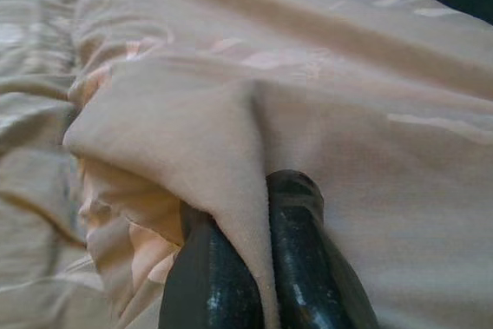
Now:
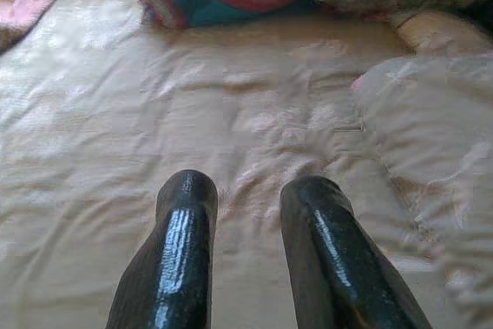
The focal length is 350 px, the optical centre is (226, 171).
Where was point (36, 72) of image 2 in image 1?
out of view
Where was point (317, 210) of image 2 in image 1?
on the gripper
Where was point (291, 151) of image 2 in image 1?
[24, 91]
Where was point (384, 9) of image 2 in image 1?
out of view
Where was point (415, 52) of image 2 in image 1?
out of view
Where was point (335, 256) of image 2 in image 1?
on the gripper
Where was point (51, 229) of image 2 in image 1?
out of view
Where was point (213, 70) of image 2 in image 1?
out of view
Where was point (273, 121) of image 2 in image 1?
[19, 39]
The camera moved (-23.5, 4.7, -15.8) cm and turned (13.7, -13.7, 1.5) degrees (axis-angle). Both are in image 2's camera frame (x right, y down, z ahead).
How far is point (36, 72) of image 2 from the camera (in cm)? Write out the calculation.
Match in image 1: out of view, so can't triangulate
Depth by eye ≈ 79.3 cm
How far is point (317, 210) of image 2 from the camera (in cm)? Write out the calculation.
Match in image 1: it moves with the camera, so can't triangulate
Depth by eye ≈ 7.9 cm
